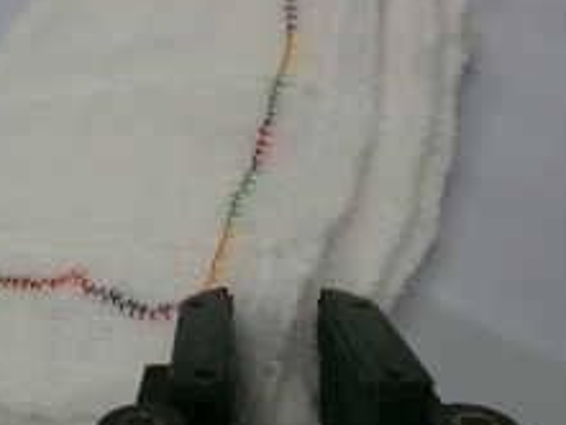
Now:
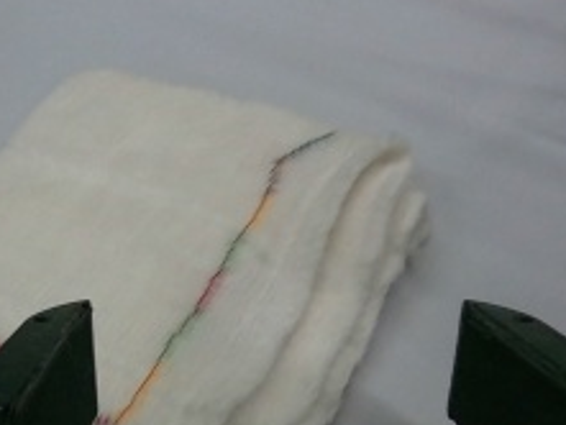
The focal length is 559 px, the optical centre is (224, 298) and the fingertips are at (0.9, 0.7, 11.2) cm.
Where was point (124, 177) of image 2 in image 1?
[123, 73]
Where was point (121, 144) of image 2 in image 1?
[107, 44]
